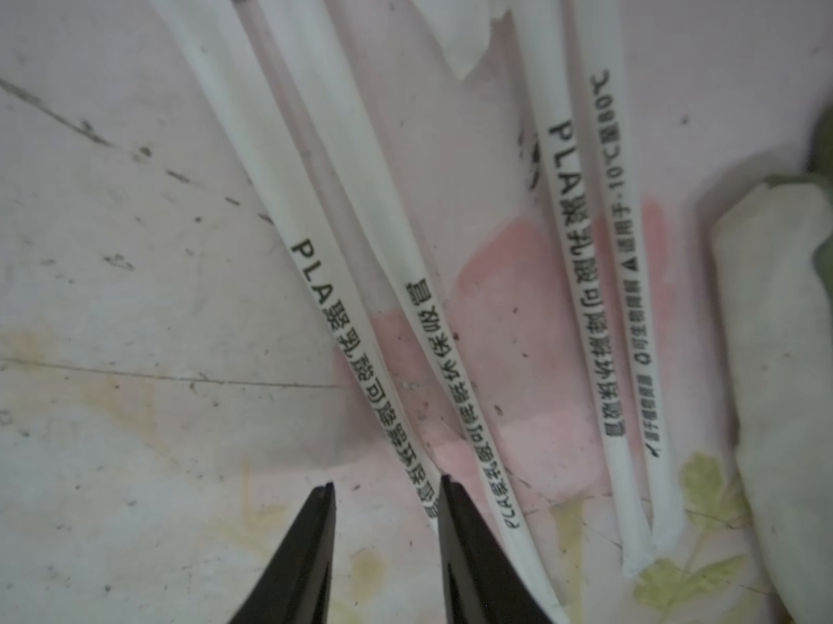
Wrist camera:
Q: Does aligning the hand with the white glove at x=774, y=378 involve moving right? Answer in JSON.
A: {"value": true}
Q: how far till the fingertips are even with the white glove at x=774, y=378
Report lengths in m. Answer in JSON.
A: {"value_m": 0.025}
